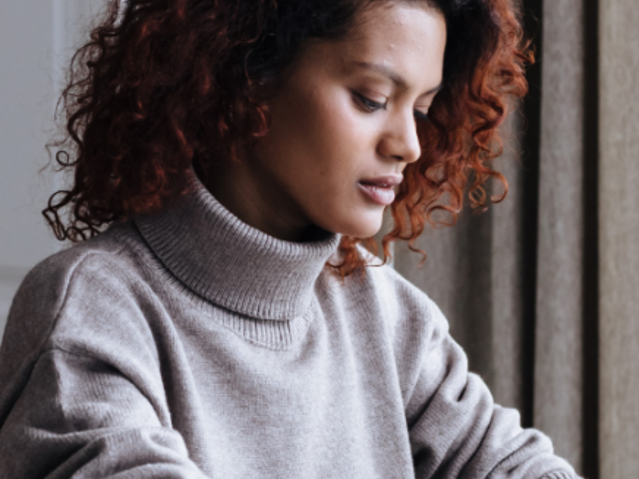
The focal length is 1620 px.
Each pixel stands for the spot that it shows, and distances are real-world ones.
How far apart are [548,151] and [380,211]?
873 mm

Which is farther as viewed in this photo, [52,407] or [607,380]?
[607,380]

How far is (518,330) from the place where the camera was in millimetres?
2198

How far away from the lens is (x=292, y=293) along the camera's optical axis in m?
1.28

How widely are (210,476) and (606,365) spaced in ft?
3.16

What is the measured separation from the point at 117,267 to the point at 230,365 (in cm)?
12

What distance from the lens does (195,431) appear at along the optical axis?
1198 millimetres

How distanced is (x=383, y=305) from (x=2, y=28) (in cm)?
87

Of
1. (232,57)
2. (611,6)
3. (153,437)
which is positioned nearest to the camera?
(153,437)

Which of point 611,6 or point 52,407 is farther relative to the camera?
point 611,6

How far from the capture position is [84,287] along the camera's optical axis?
1168mm

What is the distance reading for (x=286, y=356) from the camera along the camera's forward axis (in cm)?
129

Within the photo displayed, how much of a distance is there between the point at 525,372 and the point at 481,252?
0.60 feet

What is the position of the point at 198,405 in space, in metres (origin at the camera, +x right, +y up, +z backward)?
(-0.09, -0.12, -1.21)

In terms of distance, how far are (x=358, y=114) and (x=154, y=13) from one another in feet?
0.61

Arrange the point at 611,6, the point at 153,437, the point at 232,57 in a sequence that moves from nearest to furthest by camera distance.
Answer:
the point at 153,437 → the point at 232,57 → the point at 611,6

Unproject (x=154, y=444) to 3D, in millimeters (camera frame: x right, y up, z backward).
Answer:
(-107, -133, -1052)

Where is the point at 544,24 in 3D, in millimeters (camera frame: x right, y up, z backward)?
(289, 277, -2096)

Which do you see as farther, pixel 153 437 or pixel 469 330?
pixel 469 330

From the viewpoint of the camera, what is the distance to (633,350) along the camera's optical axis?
2053mm

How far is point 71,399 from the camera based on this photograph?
1079 mm

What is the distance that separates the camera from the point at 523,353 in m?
2.22

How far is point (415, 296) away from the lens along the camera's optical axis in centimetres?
145
